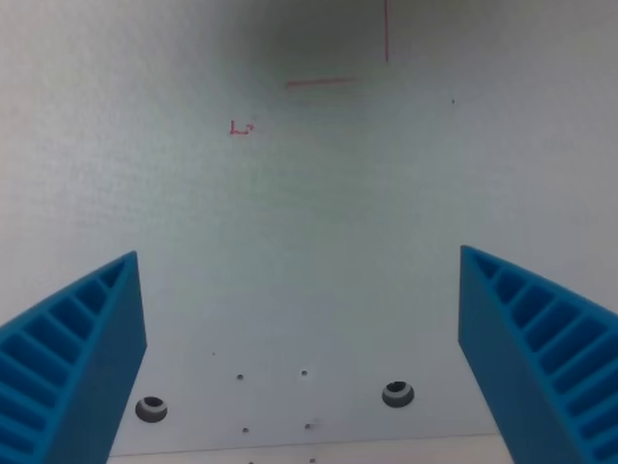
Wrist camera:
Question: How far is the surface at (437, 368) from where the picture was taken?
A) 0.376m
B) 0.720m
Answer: A

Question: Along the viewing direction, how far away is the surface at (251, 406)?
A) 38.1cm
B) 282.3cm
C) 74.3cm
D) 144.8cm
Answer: A

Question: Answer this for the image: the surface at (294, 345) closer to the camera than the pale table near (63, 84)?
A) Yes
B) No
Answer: B

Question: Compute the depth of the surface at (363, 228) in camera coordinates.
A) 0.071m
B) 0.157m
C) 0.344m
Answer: C

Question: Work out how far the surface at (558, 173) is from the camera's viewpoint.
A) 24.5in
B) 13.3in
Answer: B

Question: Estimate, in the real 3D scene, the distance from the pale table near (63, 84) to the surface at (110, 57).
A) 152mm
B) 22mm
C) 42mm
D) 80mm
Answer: B

